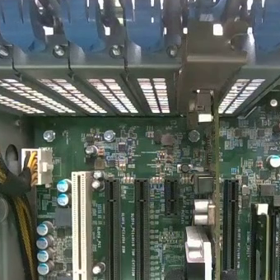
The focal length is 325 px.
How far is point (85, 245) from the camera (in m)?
0.215
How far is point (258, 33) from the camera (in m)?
0.106
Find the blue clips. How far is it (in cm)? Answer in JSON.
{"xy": [86, 16], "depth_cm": 9.9}
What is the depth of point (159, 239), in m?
0.227
